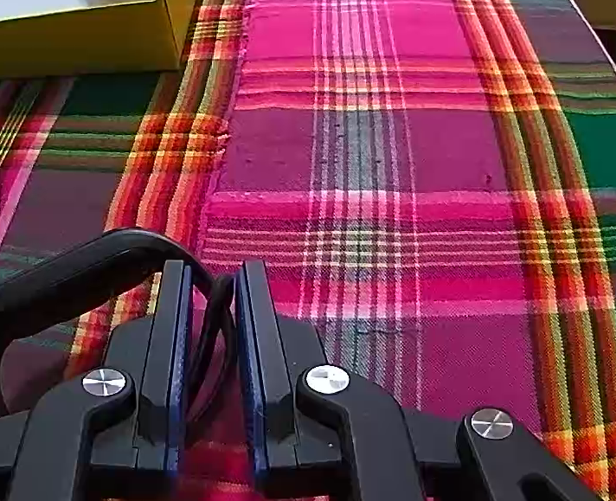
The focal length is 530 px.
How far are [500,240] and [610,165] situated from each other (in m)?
0.058

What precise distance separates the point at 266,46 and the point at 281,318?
140 mm

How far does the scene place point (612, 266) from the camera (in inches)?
5.89

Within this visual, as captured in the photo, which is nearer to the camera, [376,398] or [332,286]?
[376,398]

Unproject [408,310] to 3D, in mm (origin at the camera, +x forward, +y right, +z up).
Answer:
(145, 28, -17)

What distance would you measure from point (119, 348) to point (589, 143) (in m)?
0.171

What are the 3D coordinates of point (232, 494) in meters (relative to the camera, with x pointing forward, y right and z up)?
(0.119, -0.015, -0.060)

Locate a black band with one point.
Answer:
[57,282]

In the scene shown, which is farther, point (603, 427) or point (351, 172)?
point (351, 172)

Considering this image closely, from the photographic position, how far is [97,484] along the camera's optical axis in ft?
0.226

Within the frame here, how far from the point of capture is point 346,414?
3.08 inches

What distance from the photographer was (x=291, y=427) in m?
0.080

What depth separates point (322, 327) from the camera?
14.3 centimetres

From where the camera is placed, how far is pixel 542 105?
7.30 inches

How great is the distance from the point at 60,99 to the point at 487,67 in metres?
0.174

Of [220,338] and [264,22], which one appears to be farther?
[264,22]

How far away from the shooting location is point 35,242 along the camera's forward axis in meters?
0.156

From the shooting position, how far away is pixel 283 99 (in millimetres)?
188
